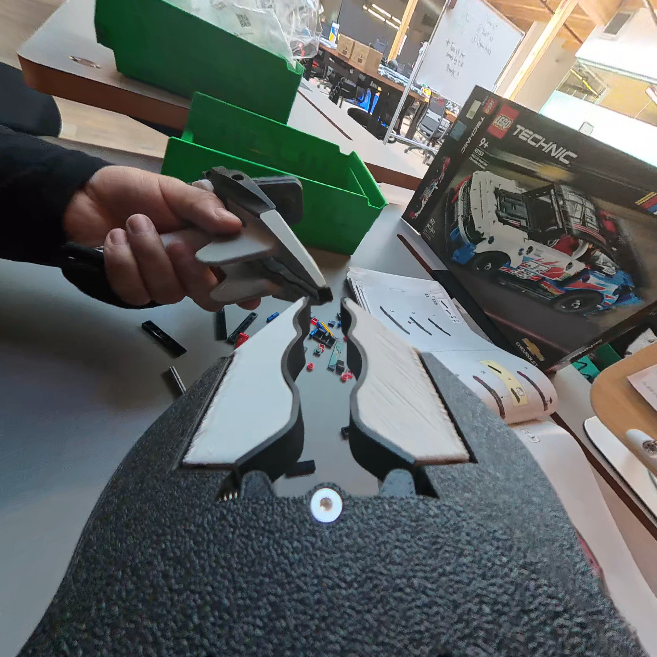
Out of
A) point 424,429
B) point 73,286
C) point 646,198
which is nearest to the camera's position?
point 424,429

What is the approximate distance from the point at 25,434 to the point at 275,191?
0.859ft

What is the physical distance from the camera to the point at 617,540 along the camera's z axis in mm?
271

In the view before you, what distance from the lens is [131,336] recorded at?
245mm

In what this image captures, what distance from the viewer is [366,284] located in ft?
1.348

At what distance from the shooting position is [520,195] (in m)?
0.448

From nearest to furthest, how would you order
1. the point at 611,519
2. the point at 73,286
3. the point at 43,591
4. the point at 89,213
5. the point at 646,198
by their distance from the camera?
the point at 43,591 < the point at 89,213 < the point at 73,286 < the point at 611,519 < the point at 646,198

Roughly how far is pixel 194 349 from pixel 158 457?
0.700 feet

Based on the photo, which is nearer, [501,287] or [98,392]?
[98,392]

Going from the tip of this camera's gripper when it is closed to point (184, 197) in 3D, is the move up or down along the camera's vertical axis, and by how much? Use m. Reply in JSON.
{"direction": "up", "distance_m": 0.075}

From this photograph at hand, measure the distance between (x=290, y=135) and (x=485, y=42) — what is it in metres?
3.193

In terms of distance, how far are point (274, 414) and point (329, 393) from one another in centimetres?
21.0

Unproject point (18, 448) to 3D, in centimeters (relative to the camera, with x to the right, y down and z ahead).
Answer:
(-19.4, 7.5, 17.3)

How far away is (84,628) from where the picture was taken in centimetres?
3.8

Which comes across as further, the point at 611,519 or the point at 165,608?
the point at 611,519

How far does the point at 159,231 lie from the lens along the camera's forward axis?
0.657ft

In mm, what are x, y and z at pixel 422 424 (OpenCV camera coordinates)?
(25, 25, 72)

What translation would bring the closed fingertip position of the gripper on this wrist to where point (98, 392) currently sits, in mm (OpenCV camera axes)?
(-173, 62, 55)

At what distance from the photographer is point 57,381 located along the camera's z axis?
0.203 meters

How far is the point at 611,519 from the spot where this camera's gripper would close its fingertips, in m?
0.378

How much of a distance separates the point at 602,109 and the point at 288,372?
7.537 meters

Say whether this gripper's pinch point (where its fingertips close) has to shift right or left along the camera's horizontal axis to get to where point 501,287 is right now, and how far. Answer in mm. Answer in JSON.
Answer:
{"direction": "right", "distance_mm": 301}

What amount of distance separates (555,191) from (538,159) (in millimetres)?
59

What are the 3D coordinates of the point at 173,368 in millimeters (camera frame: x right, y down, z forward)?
(-131, 34, 234)

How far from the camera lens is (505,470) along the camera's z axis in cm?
6.2

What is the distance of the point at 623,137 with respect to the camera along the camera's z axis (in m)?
4.432
